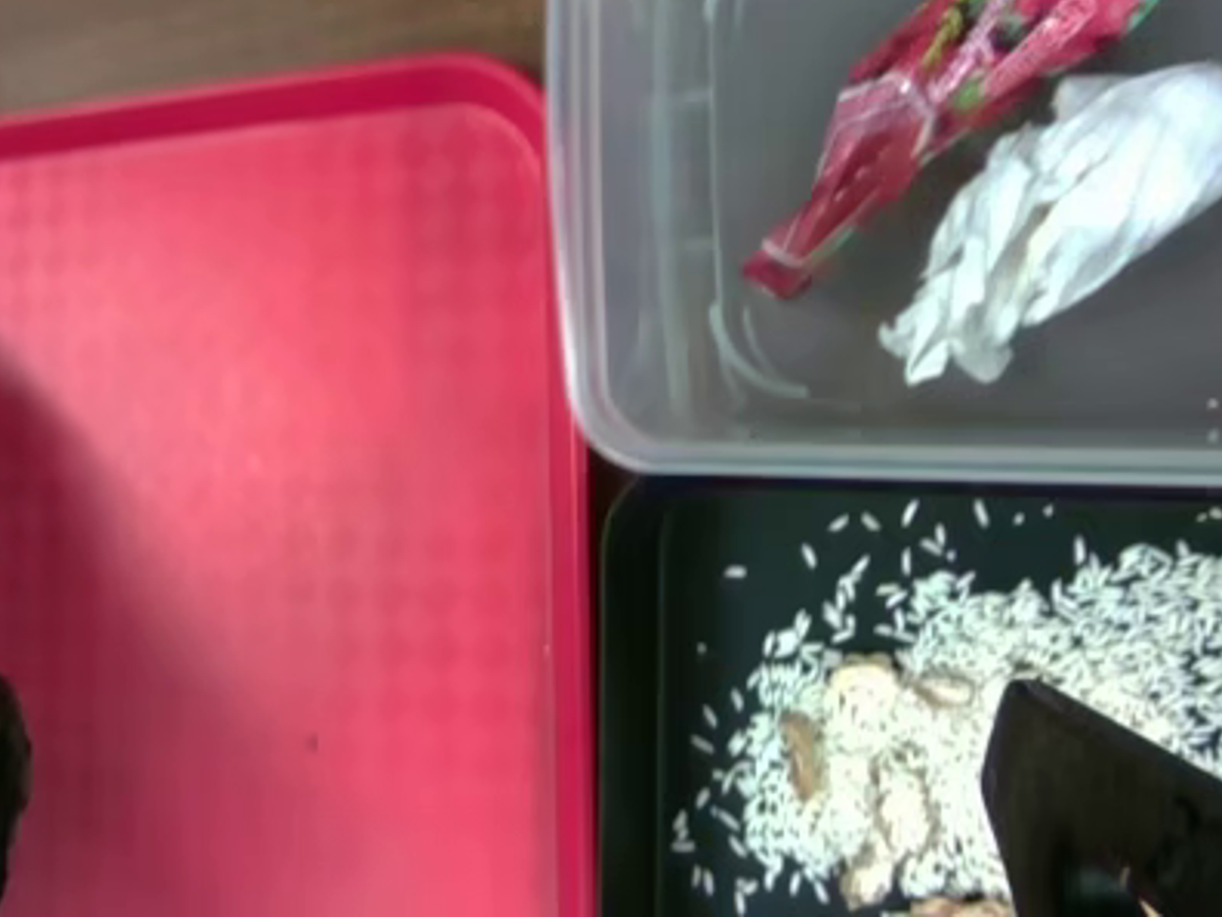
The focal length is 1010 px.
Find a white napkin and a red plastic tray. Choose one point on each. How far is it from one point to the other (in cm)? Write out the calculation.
White napkin: at (1093, 180), depth ≈ 24.8 cm
Red plastic tray: at (223, 455), depth ≈ 35.8 cm
Offset in the image plane ≈ 26.0 cm
Depth offset = 35.8 - 24.8 = 11.0 cm
Distance = √(offset in the image plane² + depth offset²) = √(26.0² + 11.0²) = 28.2 cm
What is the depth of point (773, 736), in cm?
29.6
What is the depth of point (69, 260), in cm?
38.4
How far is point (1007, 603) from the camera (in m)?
0.279
